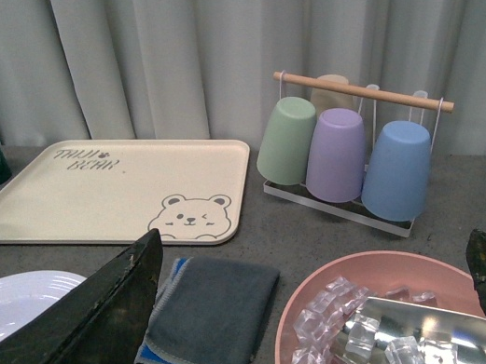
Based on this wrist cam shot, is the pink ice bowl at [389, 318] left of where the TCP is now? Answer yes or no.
No

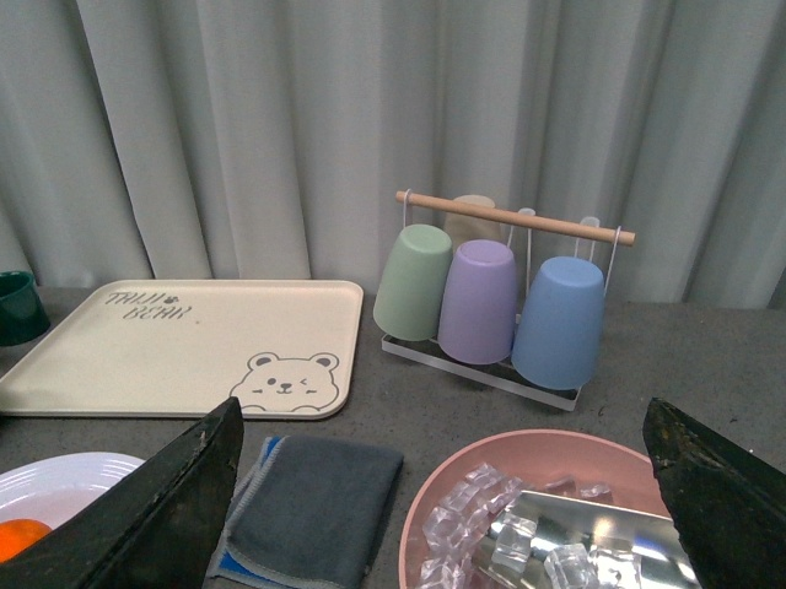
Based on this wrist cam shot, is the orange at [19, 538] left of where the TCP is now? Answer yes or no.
Yes

